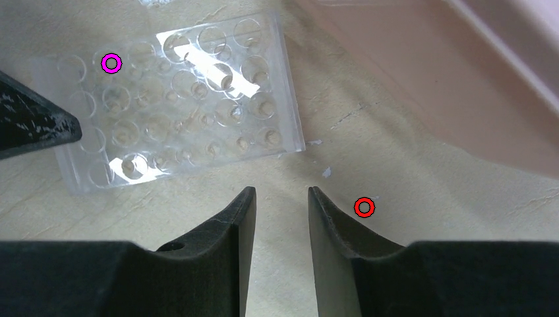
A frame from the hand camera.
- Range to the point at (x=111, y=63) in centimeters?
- The image puts the point at (x=111, y=63) at a depth of 18.0 cm.
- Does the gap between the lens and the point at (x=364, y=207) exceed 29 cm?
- No
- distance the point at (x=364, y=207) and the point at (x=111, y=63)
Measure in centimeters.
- The point at (x=364, y=207) and the point at (x=111, y=63) are 19.0 cm apart.
